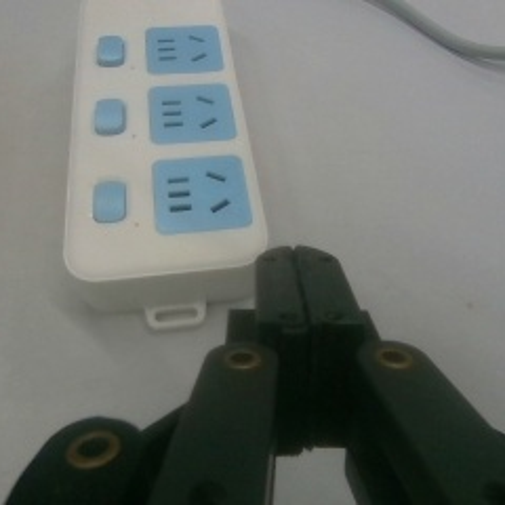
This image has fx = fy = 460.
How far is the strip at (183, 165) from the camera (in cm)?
17.7
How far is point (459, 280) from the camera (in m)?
0.192
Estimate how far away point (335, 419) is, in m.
0.080
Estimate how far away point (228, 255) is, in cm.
15.7
